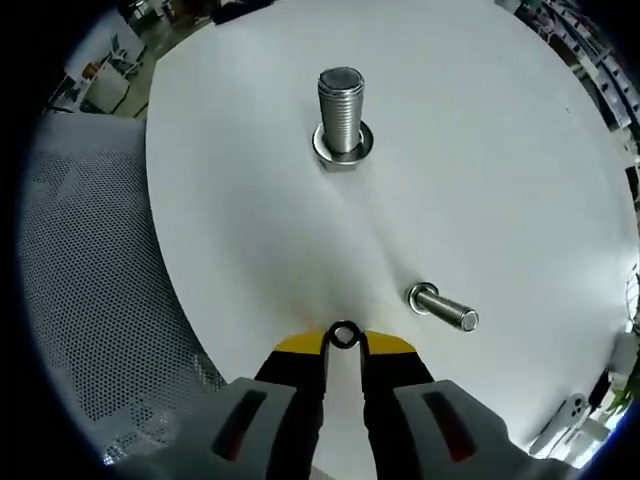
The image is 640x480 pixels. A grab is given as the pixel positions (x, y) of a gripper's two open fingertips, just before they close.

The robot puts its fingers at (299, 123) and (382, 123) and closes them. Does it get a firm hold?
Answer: Yes

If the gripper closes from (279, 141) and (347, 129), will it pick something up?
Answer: No

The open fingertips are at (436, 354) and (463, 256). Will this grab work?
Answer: Yes

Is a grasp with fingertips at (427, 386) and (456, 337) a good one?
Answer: No

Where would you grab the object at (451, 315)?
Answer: [[427, 336], [456, 278]]

